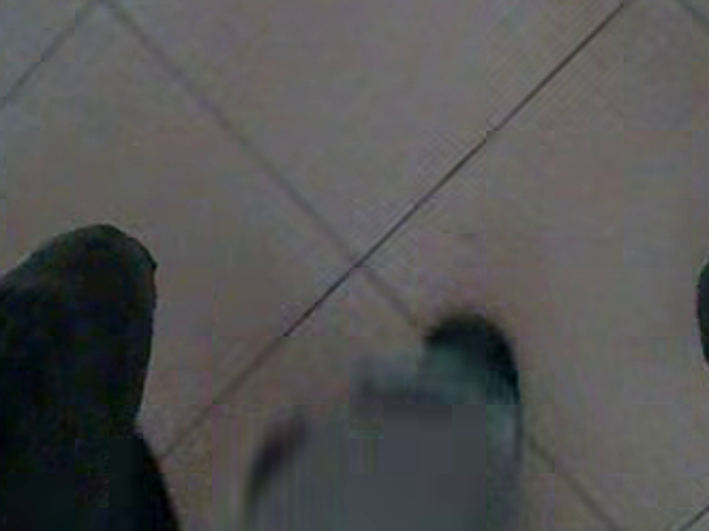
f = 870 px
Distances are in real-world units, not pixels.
**Now find how far the point at x=609, y=217 is from the point at x=440, y=221.**
about 11.5 centimeters

**Measure the point at x=251, y=101 to the point at x=298, y=230, straight line.**
about 9.9 centimeters

**Please tell me the depth of the point at x=401, y=28 as seen from the camera.**
about 60.4 centimeters

**The point at x=562, y=375 from the point at x=465, y=180, distance?**
about 15.1 centimeters

**Could you estimate how far the point at x=562, y=375 is from the camera?**
about 60.6 centimeters

